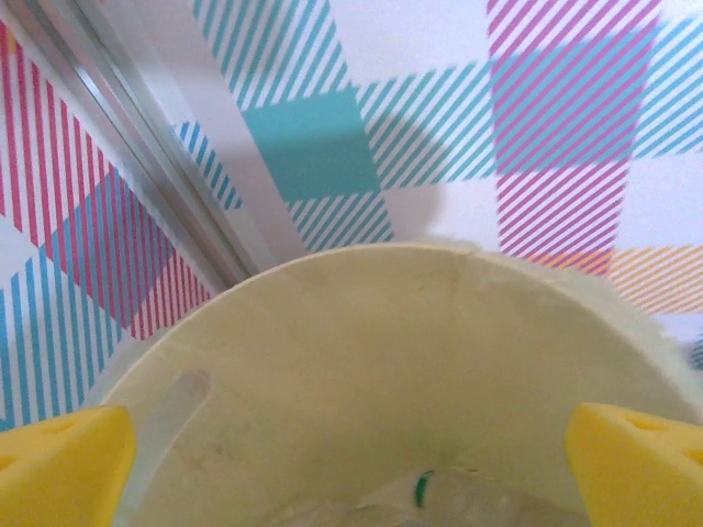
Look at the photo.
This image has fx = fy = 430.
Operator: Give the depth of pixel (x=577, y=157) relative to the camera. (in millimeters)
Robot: 298 millimeters.
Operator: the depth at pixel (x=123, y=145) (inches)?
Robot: 12.3 inches.
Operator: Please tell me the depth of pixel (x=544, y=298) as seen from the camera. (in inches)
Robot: 7.4 inches.
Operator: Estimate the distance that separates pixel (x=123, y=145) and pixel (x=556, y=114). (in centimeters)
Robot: 30.2 centimeters.
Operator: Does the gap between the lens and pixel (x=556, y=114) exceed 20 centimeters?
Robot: Yes.
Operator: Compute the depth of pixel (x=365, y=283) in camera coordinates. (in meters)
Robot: 0.249 meters.
